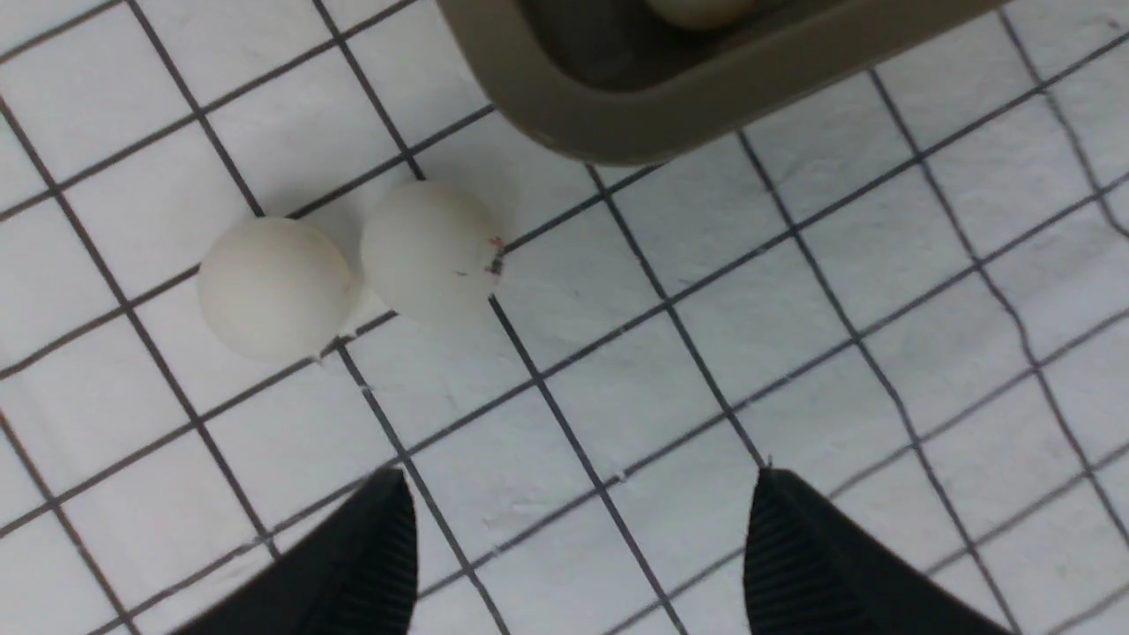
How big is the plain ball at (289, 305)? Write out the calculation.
Physical size ≈ 4.5 cm
Edges: (221, 237), (327, 343)
Apparent size = √((327 − 221)² + (343 − 237)²) = 150 px
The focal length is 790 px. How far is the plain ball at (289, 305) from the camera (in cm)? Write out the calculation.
Depth = focal length × physical size ÷ apparent size = 790 × 4.5 ÷ 150 = 23.7 cm
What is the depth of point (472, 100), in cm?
26.3
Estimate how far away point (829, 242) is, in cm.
27.5
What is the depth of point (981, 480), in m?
0.281
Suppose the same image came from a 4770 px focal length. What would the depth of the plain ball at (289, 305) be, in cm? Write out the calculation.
Depth = focal length × physical size ÷ apparent size = 4770 × 4.5 ÷ 150 = 143.1 cm
